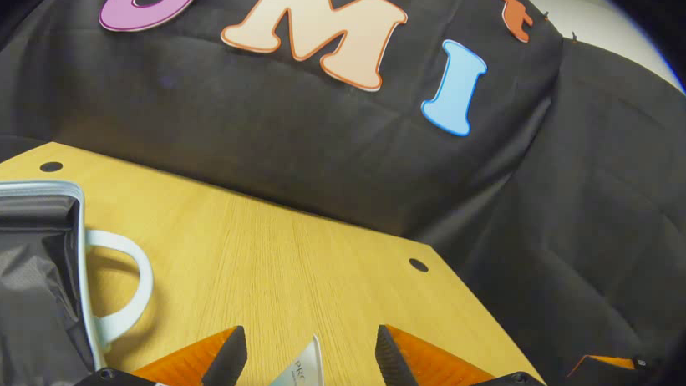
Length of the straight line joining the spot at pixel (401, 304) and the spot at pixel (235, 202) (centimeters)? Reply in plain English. Somewhere around 41 cm.
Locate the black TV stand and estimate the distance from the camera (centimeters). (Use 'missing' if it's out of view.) missing
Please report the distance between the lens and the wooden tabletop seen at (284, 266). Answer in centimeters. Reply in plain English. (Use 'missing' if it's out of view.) Approximately 40 cm.
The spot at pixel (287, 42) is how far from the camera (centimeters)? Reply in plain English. 45 cm from the camera.
